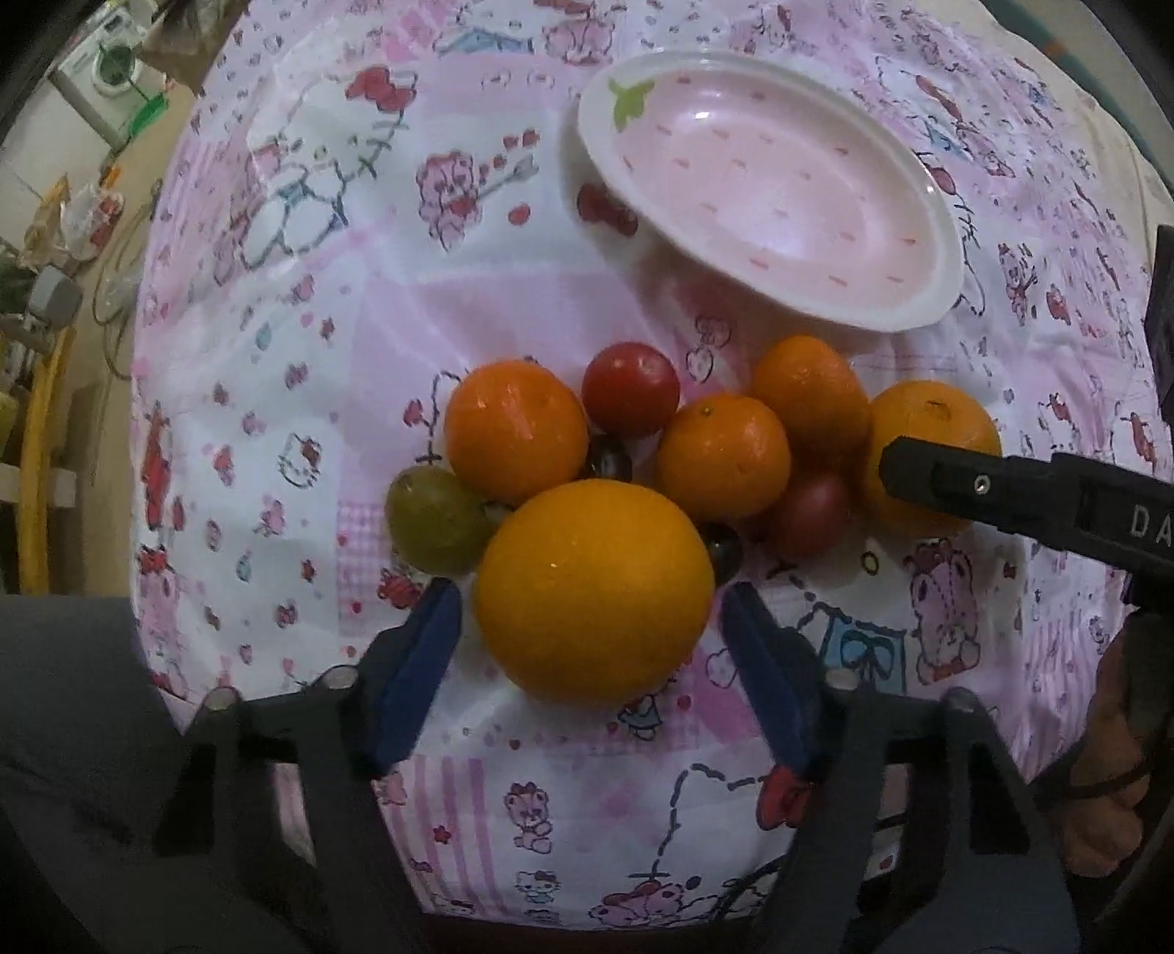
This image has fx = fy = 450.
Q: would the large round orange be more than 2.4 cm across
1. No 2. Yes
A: 2
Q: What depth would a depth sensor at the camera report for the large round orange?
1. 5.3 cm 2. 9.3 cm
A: 2
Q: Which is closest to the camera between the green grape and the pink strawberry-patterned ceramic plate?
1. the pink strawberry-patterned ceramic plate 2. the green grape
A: 2
